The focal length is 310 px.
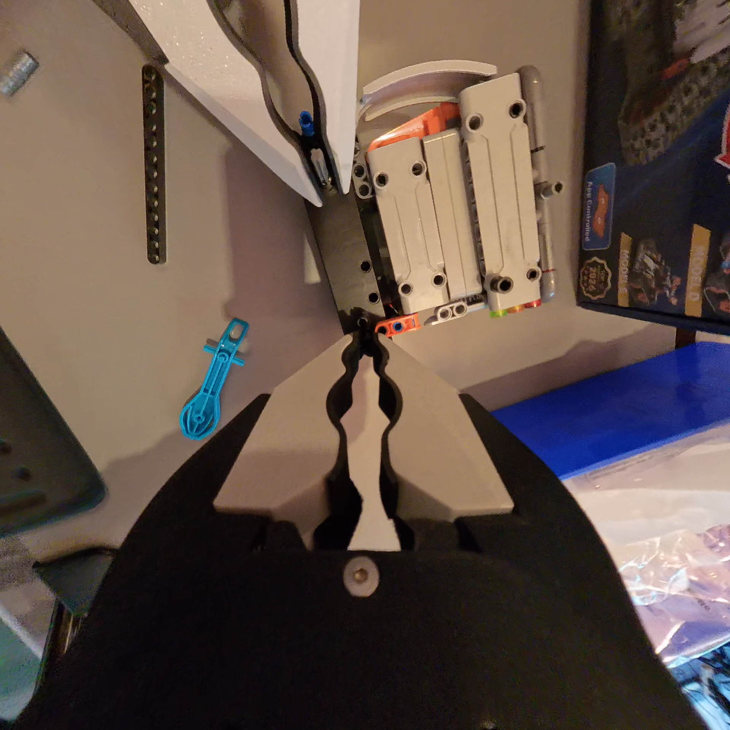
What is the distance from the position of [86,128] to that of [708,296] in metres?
0.355

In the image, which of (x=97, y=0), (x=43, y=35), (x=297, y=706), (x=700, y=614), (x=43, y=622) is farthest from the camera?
(x=43, y=622)

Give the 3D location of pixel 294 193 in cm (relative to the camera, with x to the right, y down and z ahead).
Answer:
(-4.6, -11.3, 20.1)

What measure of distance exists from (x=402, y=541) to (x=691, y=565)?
21.8 cm

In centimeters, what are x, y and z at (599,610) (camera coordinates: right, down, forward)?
(3.8, 3.9, 4.9)

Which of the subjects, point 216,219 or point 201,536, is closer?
point 201,536

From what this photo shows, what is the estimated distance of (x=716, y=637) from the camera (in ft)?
0.745

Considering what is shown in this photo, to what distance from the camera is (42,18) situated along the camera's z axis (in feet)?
0.526

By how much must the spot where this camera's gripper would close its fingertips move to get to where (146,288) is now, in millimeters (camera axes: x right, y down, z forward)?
(-147, -37, 53)

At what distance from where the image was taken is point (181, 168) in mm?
189

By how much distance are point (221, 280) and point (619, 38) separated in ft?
0.919

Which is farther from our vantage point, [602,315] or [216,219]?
[602,315]

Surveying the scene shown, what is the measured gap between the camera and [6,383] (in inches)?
7.80

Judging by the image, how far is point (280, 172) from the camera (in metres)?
0.124

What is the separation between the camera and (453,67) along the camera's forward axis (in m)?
0.117

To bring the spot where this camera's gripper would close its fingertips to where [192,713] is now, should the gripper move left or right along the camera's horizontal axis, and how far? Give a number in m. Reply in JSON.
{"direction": "left", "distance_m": 0.021}

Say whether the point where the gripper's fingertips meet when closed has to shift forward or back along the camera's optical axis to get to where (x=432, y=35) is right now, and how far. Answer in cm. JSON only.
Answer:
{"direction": "forward", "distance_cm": 3.4}

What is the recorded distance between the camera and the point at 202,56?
0.091m

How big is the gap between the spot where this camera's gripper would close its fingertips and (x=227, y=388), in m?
0.137

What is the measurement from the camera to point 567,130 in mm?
213

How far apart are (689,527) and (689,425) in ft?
0.186

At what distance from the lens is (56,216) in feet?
0.612

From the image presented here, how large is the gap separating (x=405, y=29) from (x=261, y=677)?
28.3cm

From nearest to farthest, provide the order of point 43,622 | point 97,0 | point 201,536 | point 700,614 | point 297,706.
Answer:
point 297,706 → point 201,536 → point 97,0 → point 700,614 → point 43,622

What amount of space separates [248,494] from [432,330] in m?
0.202

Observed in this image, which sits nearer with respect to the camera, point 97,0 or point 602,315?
point 97,0

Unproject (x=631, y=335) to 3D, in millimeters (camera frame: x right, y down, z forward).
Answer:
(235, -26, 270)
